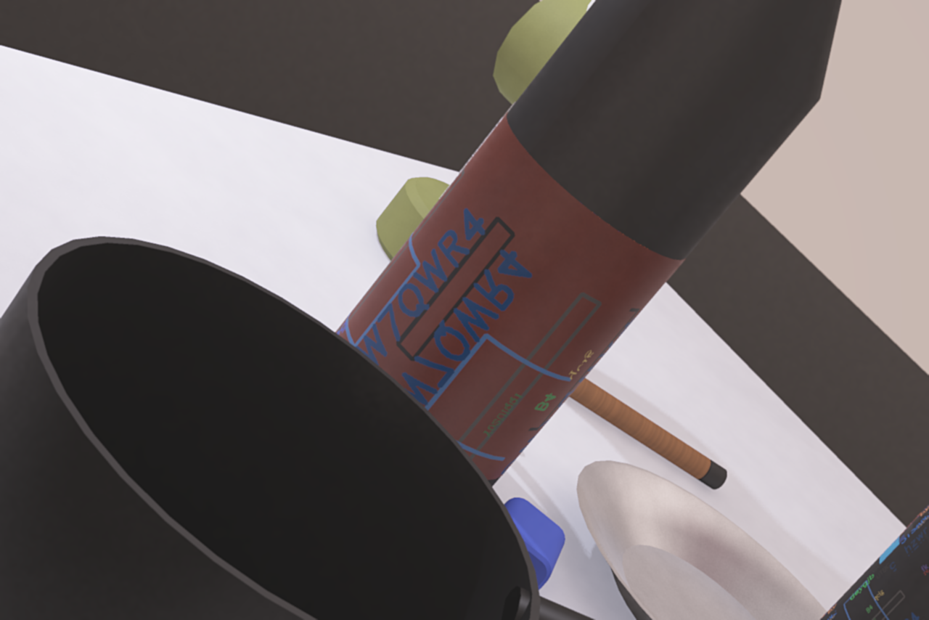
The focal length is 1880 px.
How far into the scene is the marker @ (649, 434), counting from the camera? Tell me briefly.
Approximately 101.8 centimeters.
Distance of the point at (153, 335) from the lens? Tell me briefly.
58.5 centimeters.
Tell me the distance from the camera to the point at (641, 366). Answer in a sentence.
I'd say 114.2 centimeters.
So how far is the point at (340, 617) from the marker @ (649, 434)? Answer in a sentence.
It's about 43.8 centimeters.
